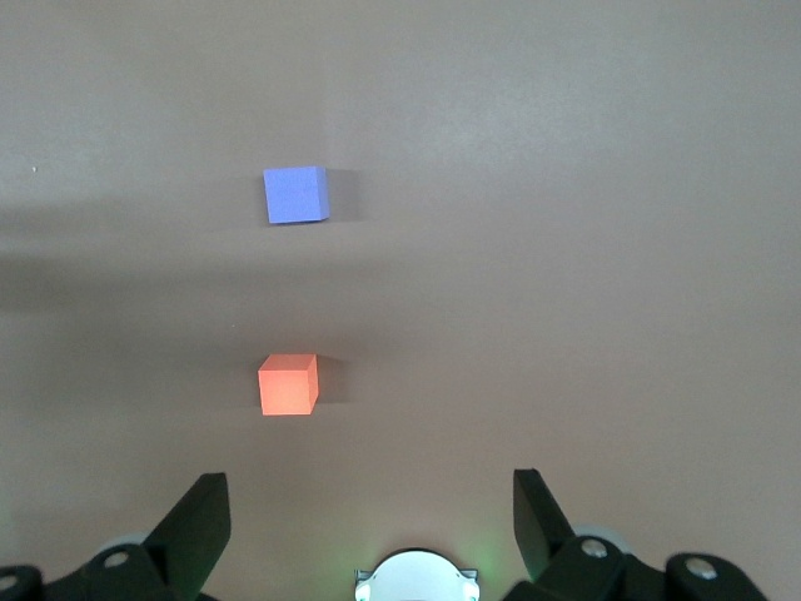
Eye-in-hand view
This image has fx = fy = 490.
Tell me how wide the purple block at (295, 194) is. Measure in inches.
Maybe 3 inches.
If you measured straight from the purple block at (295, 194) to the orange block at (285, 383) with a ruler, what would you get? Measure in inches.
Looks like 9 inches.
